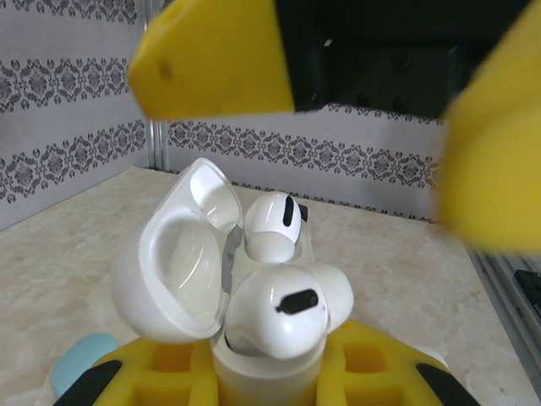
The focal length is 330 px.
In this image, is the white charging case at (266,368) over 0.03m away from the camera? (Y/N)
Y

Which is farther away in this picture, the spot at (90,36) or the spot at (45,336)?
the spot at (90,36)

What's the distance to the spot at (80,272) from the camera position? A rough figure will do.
around 0.43m

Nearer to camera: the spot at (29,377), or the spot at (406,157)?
the spot at (29,377)

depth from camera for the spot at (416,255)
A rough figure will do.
around 0.53m

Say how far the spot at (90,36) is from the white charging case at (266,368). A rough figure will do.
around 0.70m

